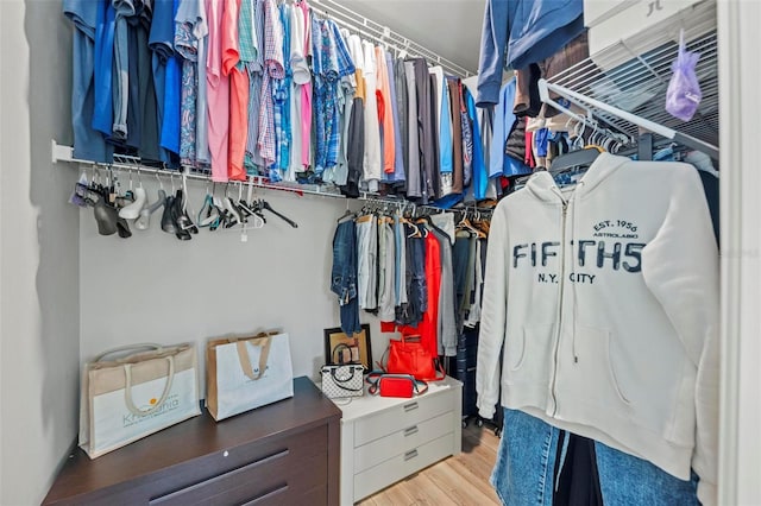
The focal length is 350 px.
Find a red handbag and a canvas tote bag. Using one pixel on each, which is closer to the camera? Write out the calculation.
Red handbag: pixel (395, 385), depth ~ 156.4 cm
Canvas tote bag: pixel (136, 394), depth ~ 109.1 cm
Depths: 109.1 < 156.4
Closer: canvas tote bag
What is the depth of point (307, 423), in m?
1.22
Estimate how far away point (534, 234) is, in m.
0.85
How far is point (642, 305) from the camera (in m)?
0.69
